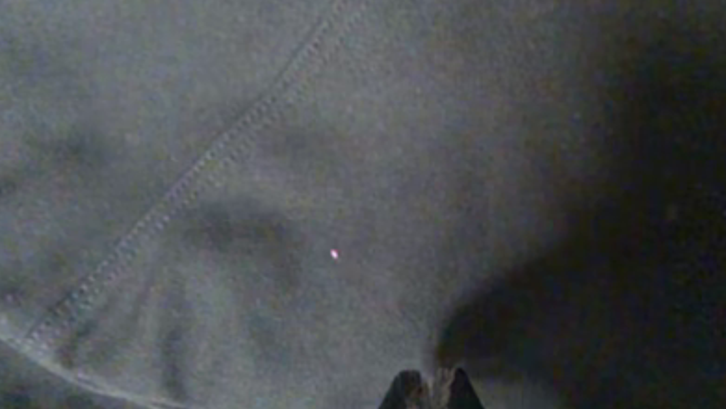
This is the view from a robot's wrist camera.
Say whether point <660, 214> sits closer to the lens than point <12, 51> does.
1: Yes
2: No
1
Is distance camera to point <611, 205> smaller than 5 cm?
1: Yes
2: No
2
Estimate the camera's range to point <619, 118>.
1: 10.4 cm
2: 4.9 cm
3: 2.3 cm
1
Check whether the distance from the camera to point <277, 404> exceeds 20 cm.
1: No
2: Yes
1
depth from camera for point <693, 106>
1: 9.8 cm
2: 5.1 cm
1
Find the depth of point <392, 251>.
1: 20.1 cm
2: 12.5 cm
2
